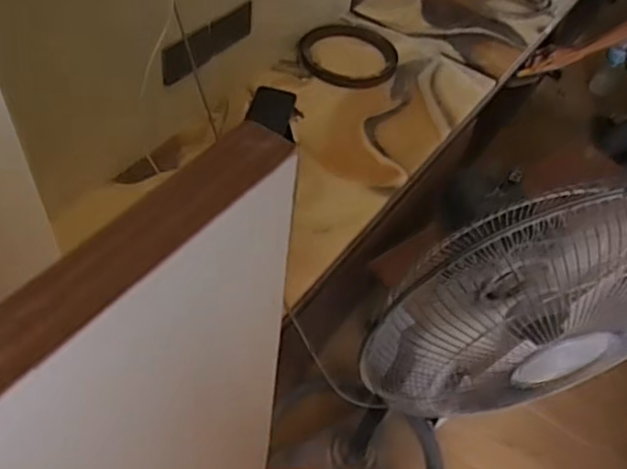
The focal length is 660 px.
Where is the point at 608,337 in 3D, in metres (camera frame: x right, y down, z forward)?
(0.313, 0.110, 0.700)

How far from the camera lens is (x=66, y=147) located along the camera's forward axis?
0.840 meters

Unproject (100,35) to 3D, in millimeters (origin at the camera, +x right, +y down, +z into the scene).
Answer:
(-273, -255, 842)

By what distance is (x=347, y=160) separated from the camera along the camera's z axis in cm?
126.9

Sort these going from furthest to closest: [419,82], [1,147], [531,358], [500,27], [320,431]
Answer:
[500,27]
[419,82]
[320,431]
[531,358]
[1,147]

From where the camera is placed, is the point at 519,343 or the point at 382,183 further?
the point at 382,183

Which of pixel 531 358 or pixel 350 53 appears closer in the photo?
pixel 531 358

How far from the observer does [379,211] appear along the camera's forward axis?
49.34 inches

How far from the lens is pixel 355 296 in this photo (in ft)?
3.957

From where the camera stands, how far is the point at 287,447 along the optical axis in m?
1.165

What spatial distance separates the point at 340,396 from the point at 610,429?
1.139 m

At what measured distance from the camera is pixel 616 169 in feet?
4.984

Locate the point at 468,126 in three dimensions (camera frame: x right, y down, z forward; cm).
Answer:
(33.7, -23.4, 143.0)

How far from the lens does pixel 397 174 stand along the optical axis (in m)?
1.292

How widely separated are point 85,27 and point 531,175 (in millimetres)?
1115

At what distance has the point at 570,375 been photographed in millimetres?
724

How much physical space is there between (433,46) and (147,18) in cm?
90.2

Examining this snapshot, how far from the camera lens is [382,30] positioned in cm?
155.9

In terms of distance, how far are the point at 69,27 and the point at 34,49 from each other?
0.051 meters

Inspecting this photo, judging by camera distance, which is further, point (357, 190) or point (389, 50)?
point (389, 50)

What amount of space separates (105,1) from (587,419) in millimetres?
1812

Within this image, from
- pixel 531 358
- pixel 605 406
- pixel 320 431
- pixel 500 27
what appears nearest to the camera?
pixel 531 358

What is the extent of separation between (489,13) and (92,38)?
1172 mm
